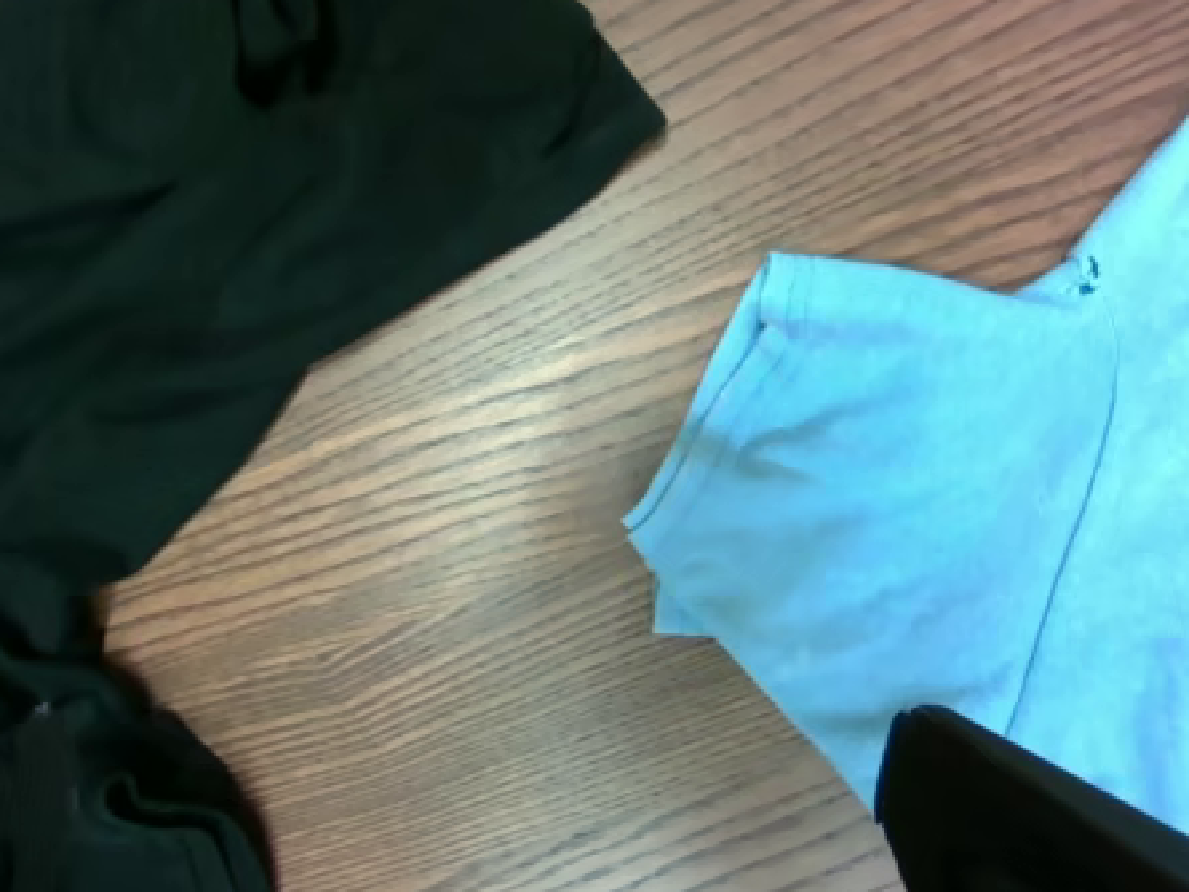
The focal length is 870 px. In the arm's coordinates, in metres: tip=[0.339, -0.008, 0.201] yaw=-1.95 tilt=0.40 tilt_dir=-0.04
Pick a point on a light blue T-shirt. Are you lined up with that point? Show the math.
Light blue T-shirt: pixel (984, 514)
Going straight down, the gripper lands at: (563, 499)
Gap right in the image ≈ 0.136 m
Gap up in the image ≈ -0.002 m
Image right, in the arm's axes = (cos(yaw), sin(yaw)) = (cos(-1.95), sin(-1.95)) = (-0.370, -0.929)
Image up, in the arm's axes = (-sin(yaw), cos(yaw)) = (0.929, -0.370)
Move = gap right * image right + gap up * image up = 0.136 * (-0.370, -0.929) + (-0.002) * (0.929, -0.370) = (-0.052, -0.126) m
Goal = tip + move = (0.339, -0.008) + (-0.052, -0.126) = (0.287, -0.134) m
Distance to move = sqrt((-0.052)^2 + (-0.126)^2) = 0.136 m
Lined up (within 0.02 m)? 0.136 >= 0.02, so no
